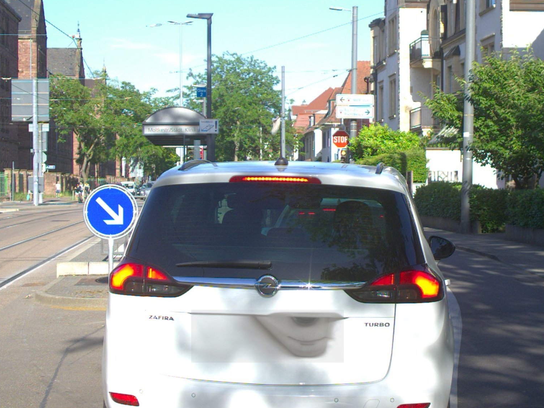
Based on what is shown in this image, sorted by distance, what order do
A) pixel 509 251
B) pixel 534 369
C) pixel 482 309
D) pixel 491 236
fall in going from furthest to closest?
pixel 491 236, pixel 509 251, pixel 482 309, pixel 534 369

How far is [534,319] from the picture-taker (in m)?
14.3

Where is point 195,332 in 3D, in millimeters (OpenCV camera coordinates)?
(-364, 606, 5874)

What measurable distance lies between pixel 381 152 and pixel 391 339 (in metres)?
52.8

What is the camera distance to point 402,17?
6980 centimetres

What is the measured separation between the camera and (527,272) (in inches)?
866

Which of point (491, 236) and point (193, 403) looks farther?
point (491, 236)

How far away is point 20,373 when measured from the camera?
9.82 meters

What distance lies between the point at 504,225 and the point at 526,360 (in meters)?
23.4

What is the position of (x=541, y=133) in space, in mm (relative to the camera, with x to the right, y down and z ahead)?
(6631, -1737, 30384)

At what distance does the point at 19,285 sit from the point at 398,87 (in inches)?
2164

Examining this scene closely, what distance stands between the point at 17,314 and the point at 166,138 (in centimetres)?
2166

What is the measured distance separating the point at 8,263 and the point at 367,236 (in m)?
17.4

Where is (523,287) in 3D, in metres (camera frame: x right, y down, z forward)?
(3.80, 1.25, 18.65)

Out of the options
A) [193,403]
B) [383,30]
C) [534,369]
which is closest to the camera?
[193,403]

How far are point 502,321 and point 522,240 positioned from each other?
16315 mm

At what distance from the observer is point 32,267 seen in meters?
21.5

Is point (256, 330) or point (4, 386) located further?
point (4, 386)

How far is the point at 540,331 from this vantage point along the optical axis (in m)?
13.1

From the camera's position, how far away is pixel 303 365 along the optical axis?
5.80 m

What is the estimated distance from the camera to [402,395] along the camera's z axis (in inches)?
229

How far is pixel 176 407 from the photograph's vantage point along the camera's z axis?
230 inches

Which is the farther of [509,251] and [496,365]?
[509,251]
